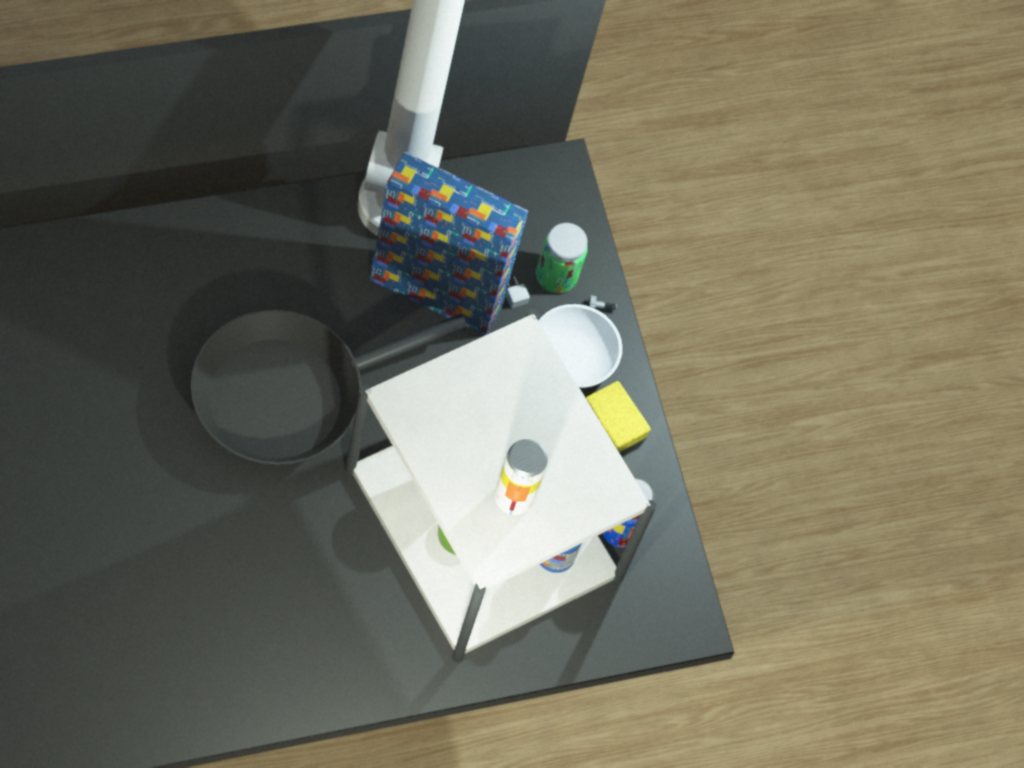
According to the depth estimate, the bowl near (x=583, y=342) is 4.00 m from the camera.
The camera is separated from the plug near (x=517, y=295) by 4.00 m.
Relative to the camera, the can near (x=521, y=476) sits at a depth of 3.47 m.
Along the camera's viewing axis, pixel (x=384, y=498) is 3.84 m out.
